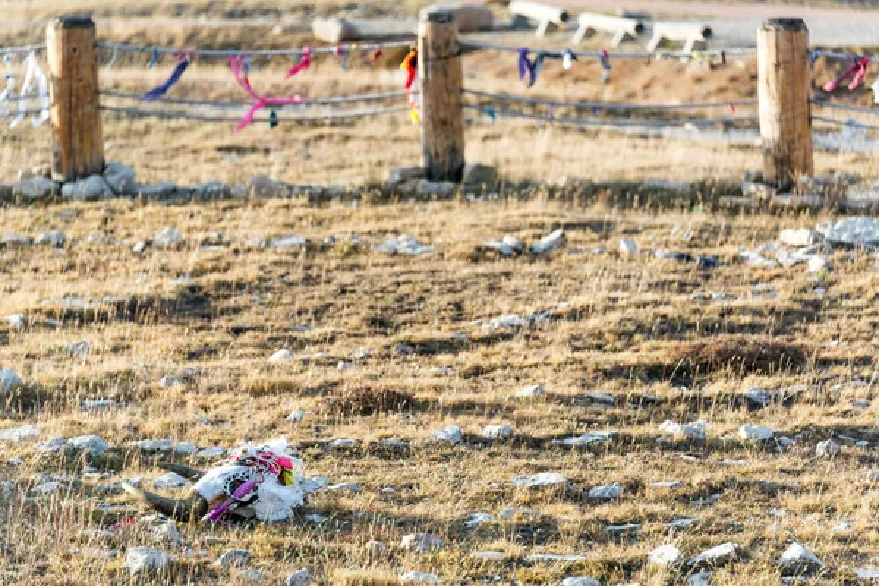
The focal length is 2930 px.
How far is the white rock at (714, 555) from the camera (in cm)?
1189.8
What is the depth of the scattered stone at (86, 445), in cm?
1476.6
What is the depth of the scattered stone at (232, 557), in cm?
1183.6
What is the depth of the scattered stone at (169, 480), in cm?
1364.1
